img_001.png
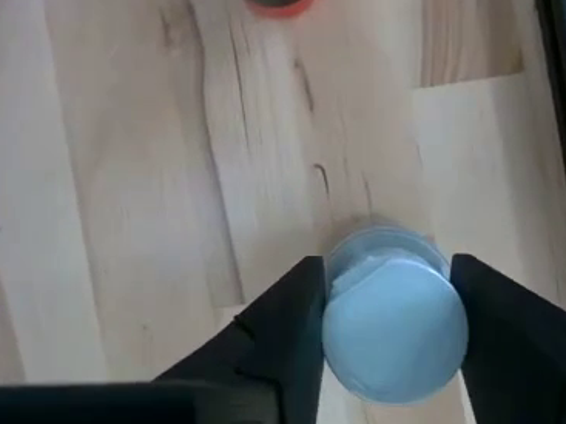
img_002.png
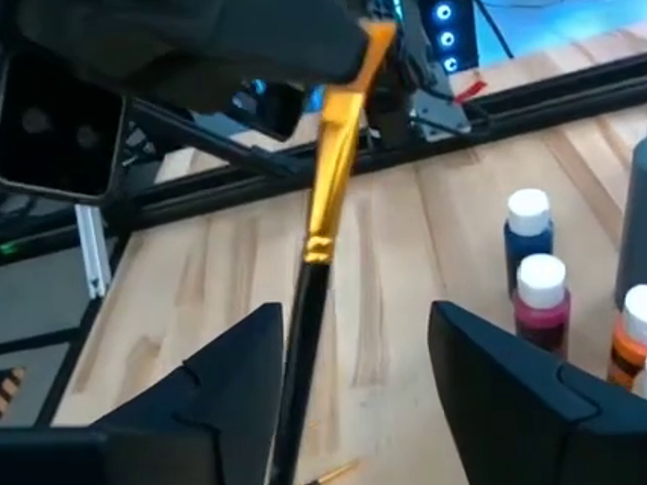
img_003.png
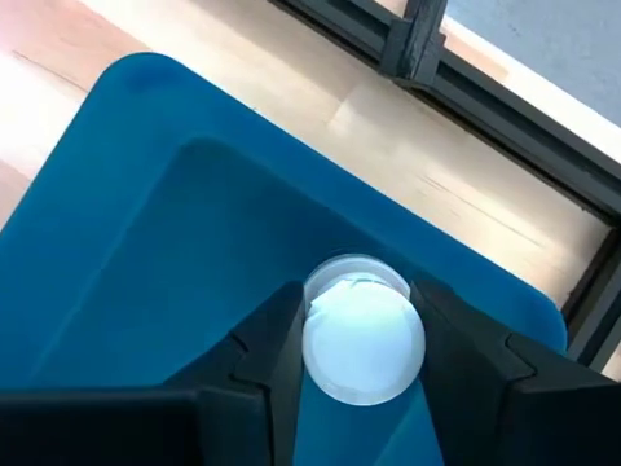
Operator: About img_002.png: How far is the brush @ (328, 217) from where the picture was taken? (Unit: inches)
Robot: Roughly 4.3 in
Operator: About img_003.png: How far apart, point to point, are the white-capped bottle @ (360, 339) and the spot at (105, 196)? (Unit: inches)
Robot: Roughly 6.1 in
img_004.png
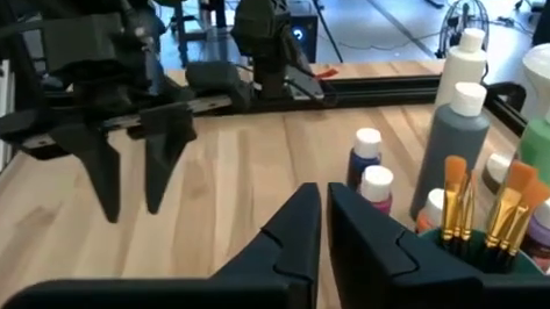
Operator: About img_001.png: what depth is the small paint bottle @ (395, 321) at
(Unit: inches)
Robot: Roughly 3.5 in
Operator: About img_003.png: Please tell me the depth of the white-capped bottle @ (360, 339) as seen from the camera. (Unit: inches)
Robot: Roughly 3.6 in
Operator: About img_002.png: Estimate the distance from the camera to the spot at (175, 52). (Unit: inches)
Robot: Roughly 5.0 in
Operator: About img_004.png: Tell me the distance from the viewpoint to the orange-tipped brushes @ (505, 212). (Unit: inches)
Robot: Roughly 9.3 in
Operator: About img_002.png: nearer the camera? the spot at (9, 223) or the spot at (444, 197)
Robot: The spot at (444, 197)
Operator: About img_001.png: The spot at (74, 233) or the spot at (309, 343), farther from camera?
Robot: The spot at (74, 233)
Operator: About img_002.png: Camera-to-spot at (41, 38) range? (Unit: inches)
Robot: Roughly 4.5 in
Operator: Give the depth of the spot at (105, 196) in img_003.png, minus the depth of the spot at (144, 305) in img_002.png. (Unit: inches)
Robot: -13.2 in
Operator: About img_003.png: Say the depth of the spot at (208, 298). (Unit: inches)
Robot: Roughly 8.2 in
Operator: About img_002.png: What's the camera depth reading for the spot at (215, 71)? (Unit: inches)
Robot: Roughly 5.5 in
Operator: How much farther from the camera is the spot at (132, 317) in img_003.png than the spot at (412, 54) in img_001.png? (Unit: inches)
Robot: 1.1 in
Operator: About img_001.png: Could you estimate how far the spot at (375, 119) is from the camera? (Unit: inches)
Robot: Roughly 7.3 in
